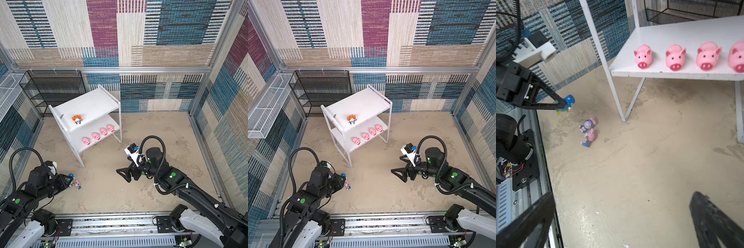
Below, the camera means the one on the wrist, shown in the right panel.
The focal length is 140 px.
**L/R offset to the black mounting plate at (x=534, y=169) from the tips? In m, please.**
0.244 m left

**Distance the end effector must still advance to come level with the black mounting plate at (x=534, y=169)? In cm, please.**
23.3 cm

